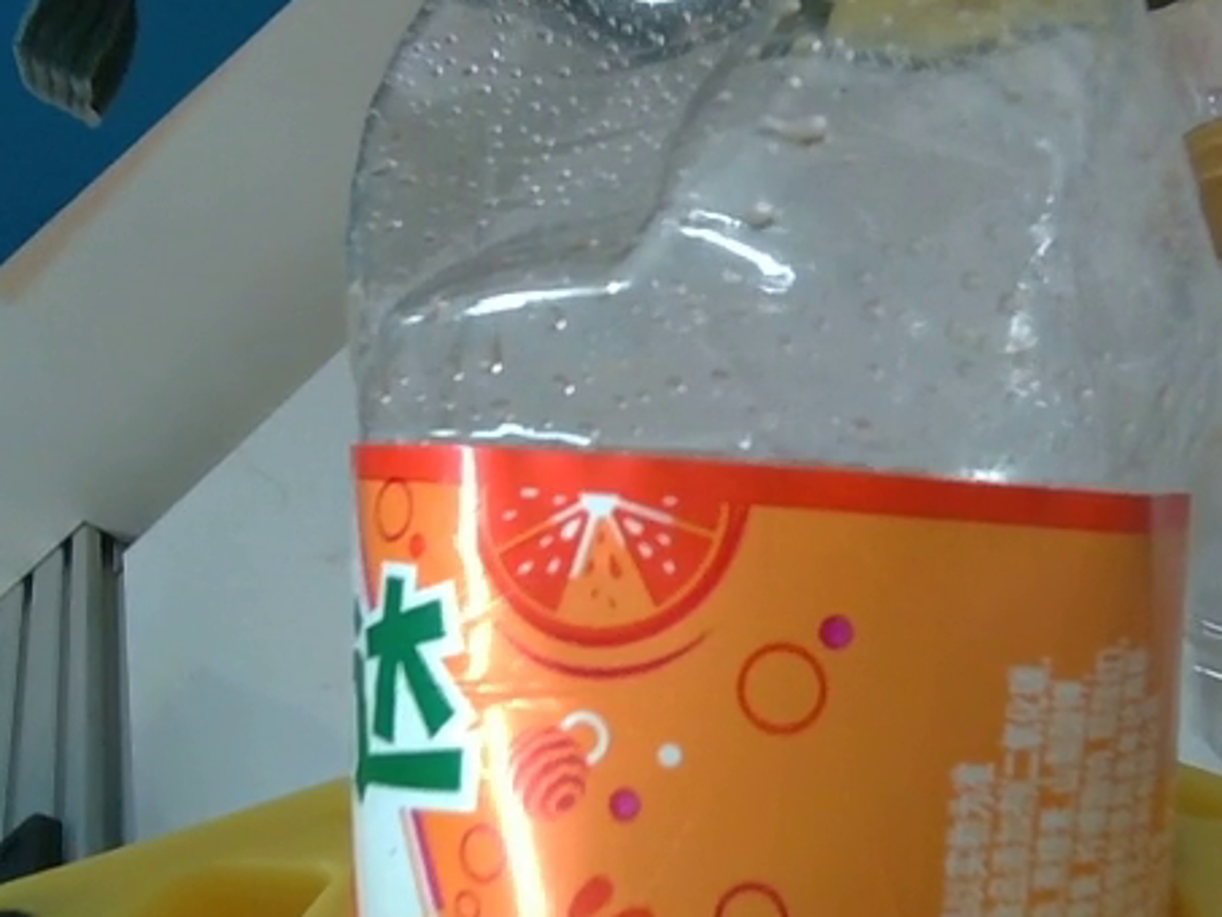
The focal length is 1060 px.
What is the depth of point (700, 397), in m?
0.064
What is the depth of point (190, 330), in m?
0.581
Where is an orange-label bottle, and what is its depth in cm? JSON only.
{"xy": [762, 767], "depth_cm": 5.3}
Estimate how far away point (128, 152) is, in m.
0.528
